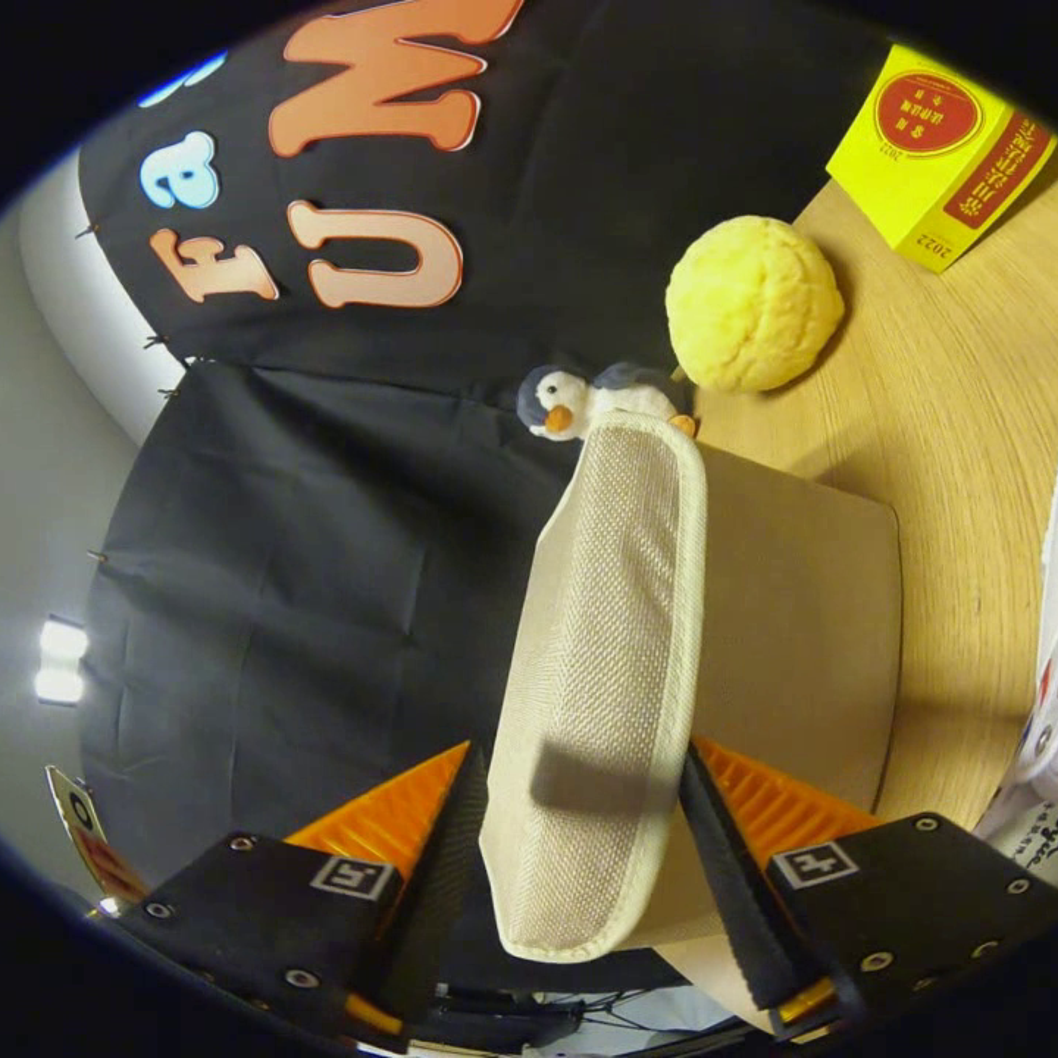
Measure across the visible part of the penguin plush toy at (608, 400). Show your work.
Physical size ~ 20.4 cm
Edge pixels: (517, 403), (685, 398)
Apparent size = sqrt((685 - 517)**2 + (403 - 398)**2) = 168 px
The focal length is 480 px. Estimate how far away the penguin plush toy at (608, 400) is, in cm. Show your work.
Depth = focal length * physical size / apparent size = 480 * 20.4 / 168 = 58.3 cm
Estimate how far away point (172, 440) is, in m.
0.935
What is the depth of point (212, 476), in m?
0.945
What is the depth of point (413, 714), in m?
0.923
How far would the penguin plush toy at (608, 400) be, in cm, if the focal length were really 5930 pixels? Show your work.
Depth = focal length * physical size / apparent size = 5930 * 20.4 / 168 = 720.1 cm
